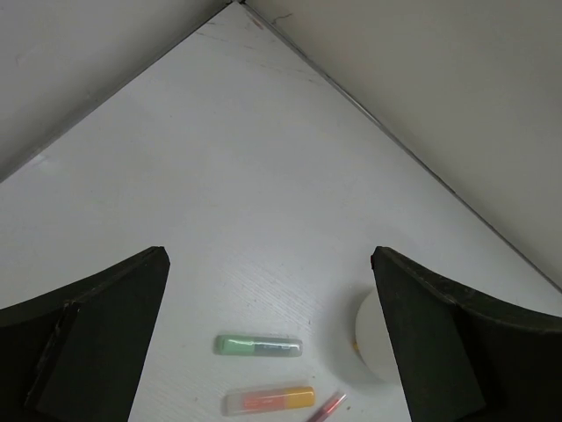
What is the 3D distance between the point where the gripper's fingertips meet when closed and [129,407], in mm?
75

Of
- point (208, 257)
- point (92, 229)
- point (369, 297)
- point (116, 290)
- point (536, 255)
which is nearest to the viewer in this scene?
point (116, 290)

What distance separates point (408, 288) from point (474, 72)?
0.591 metres

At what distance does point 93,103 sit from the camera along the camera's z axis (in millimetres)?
472

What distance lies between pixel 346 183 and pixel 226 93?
10.04 inches

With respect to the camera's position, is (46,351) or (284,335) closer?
(46,351)

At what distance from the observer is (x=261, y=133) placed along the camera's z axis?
56.6cm

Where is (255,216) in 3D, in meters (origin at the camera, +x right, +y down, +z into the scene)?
(-0.042, 0.001, 0.514)

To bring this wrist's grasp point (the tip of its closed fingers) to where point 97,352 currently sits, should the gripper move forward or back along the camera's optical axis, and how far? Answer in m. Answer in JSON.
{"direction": "back", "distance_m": 0.055}

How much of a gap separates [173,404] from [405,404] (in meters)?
0.349

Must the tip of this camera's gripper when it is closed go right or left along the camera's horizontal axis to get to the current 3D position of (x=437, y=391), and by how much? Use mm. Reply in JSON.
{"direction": "right", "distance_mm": 47}

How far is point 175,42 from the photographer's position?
55.9 centimetres

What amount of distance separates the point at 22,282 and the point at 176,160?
233 mm

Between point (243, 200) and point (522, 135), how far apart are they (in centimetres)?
50.4

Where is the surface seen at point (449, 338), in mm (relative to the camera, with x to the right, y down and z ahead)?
(40, 30, 83)

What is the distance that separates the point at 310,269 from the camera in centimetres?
52.7

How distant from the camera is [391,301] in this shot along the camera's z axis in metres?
0.128

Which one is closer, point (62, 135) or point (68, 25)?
point (68, 25)

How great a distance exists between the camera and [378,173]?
656 millimetres

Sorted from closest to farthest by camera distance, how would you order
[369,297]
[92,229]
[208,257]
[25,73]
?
[25,73], [92,229], [208,257], [369,297]

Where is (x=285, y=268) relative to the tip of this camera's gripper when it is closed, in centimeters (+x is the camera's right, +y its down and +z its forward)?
(0.9, 6.1, 36.0)

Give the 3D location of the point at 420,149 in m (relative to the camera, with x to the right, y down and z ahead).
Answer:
(0.289, -0.140, 0.724)

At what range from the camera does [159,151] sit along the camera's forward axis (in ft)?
1.576

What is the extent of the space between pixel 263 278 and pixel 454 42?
0.477 meters

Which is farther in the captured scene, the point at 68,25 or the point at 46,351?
the point at 68,25

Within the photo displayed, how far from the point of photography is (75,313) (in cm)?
8.4

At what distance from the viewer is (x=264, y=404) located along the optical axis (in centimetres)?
42.5
